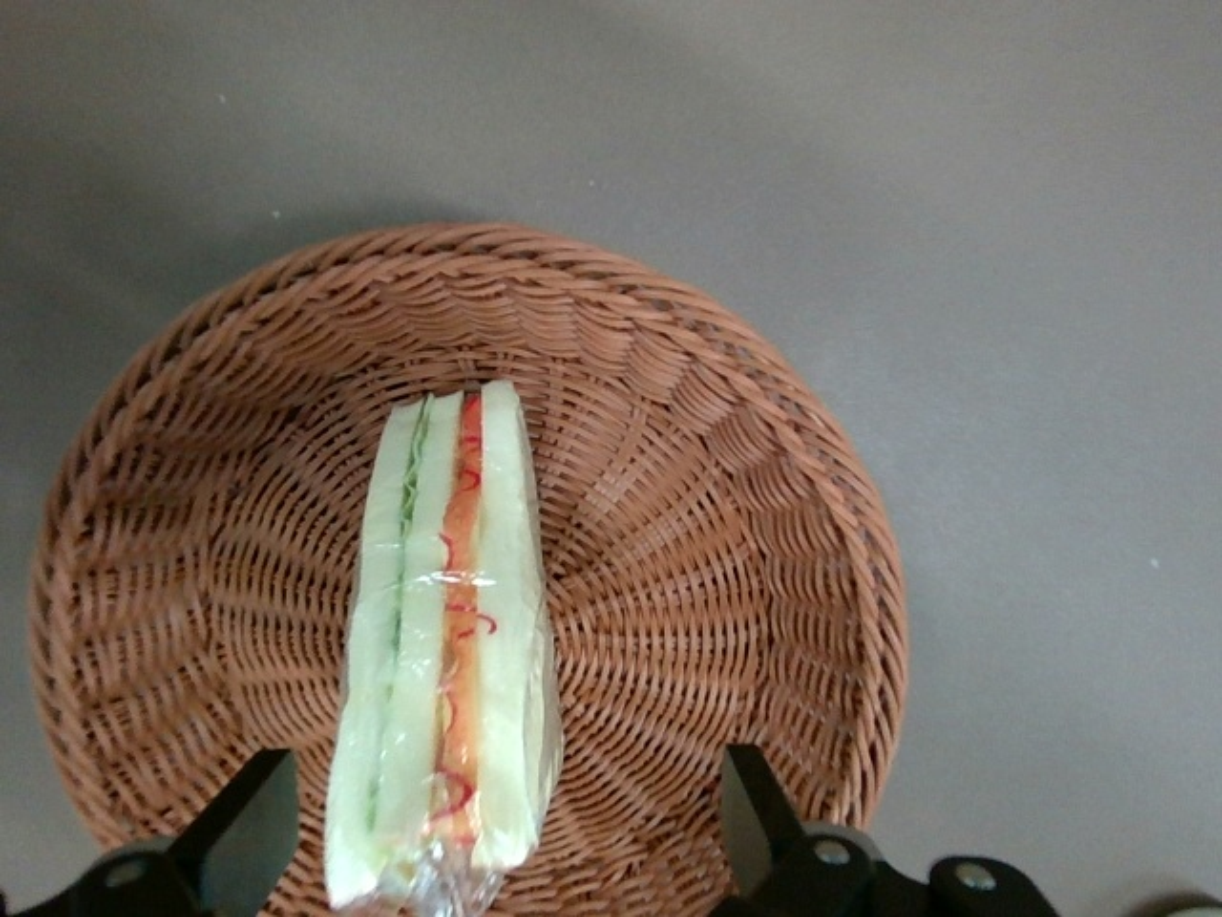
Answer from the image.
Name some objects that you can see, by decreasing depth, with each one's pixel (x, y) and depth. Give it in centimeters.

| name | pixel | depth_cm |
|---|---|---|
| brown wicker basket | [720, 558] | 28.2 |
| wrapped sandwich | [443, 776] | 18.1 |

